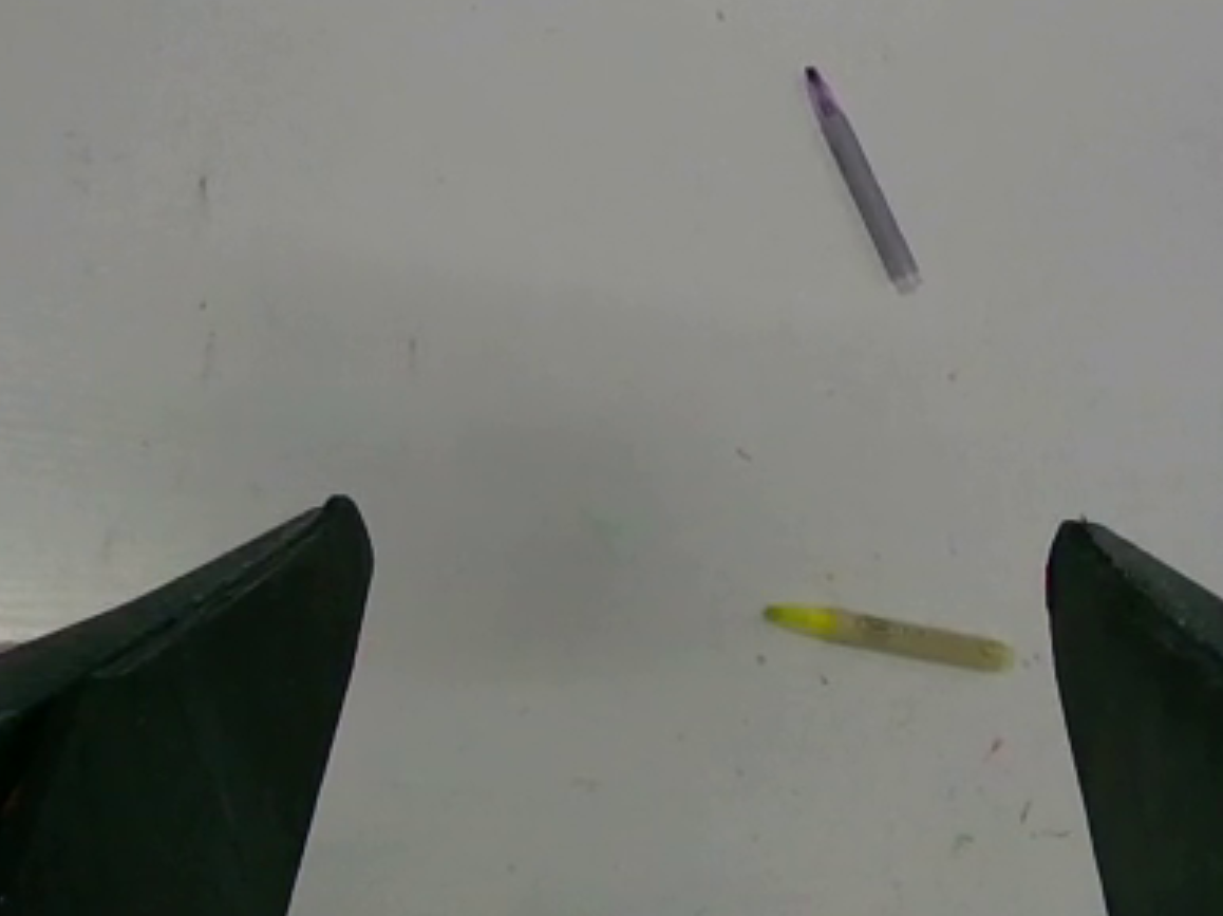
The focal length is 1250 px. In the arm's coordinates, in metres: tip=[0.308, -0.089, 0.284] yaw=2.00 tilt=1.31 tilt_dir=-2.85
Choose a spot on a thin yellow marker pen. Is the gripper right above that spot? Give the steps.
Thin yellow marker pen: at (841, 625)
Going straight down, the gripper lands at: (339, 761)
Gap right in the image ≈ 0.173 m
Gap up in the image ≈ 0.059 m
Image right, in the arm's axes = (cos(yaw), sin(yaw)) = (cos(2.00), sin(2.00)) = (-0.416, 0.909)
Image up, in the arm's axes = (-sin(yaw), cos(yaw)) = (-0.909, -0.416)
Move = gap right × image right + gap up × image up = 0.173 × (-0.416, 0.909) + 0.059 × (-0.909, -0.416) = (-0.126, 0.133) m
Target = tip + move = (0.308, -0.089) + (-0.126, 0.133) = (0.182, 0.044) m
Distance to move = √((-0.126)² + 0.133²) = 0.183 m
Lined up (within 0.02 m)? 0.183 ≥ 0.02, so no
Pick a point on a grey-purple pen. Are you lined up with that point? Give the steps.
Grey-purple pen: at (863, 182)
Going straight down, the gripper lands at: (339, 761)
Gap right in the image ≈ 0.180 m
Gap up in the image ≈ 0.247 m
Image right, in the arm's axes = (cos(yaw), sin(yaw)) = (cos(2.00), sin(2.00)) = (-0.416, 0.909)
Image up, in the arm's axes = (-sin(yaw), cos(yaw)) = (-0.909, -0.416)
Move = gap right × image right + gap up × image up = 0.180 × (-0.416, 0.909) + 0.247 × (-0.909, -0.416) = (-0.299, 0.061) m
Target = tip + move = (0.308, -0.089) + (-0.299, 0.061) = (0.009, -0.028) m
Distance to move = √((-0.299)² + 0.061²) = 0.305 m
Lined up (within 0.02 m)? 0.305 ≥ 0.02, so no
